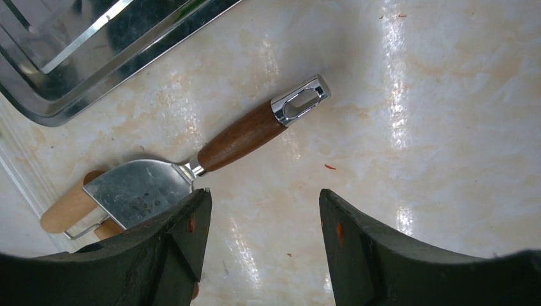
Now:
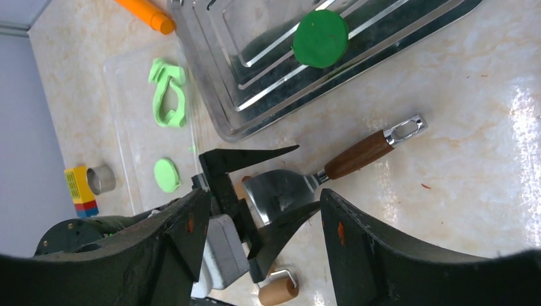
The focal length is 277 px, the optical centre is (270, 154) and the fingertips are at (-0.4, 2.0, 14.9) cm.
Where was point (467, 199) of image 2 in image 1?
[376, 178]
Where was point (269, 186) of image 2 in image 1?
[127, 184]
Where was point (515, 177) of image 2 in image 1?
[426, 151]
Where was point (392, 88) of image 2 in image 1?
[277, 34]
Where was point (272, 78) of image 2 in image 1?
[86, 16]
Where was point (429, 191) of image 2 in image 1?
[334, 172]
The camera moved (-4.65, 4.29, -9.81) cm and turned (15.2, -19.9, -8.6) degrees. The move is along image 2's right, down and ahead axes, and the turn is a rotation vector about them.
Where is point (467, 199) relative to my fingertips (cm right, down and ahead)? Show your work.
Match in image 1: (376, 178)
Lens distortion: small
With the camera's turn undone = (376, 178) rotated by (-15.2, 19.9, 8.6) degrees = (512, 302)
Parallax in y = 302 - 199 = 103 px
Pixels from centre = 302 - 154 = 148 px
Depth = (focal length * move down - pixels from centre * move ahead) / parallax = (277 * 4.29 - 148 * (-9.81)) / 103 = (1188.33 - (-1451.88)) / 103 = 2640.21 / 103 = 25.6 cm
Right of the camera: about 18.5 cm
Down from the camera: about 4.2 cm
From the fingertips = (right, down, depth) - fingertips = (18.5, 4.2, 25.6) - (-0.4, 2.0, 14.9) = (18.9, 2.2, 10.7) cm
Between the fingers? no
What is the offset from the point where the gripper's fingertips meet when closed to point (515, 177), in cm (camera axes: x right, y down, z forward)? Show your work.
Match in image 1: (426, 151)
Lens distortion: small
With the camera's turn undone = (426, 151) rotated by (-15.2, 19.9, 8.6) degrees = (599, 282)
Parallax in y = 282 - 177 = 105 px
Pixels from centre = 282 - 154 = 128 px
Depth = (focal length * move down - pixels from centre * move ahead) / parallax = (277 * 4.29 - 128 * (-9.81)) / 105 = (1188.33 - (-1255.68)) / 105 = 2444.01 / 105 = 23.3 cm
Right of the camera: about 20.9 cm
Down from the camera: about 1.9 cm
From the fingertips = (right, down, depth) - fingertips = (20.9, 1.9, 23.3) - (-0.4, 2.0, 14.9) = (21.3, -0.1, 8.4) cm
Between the fingers? no
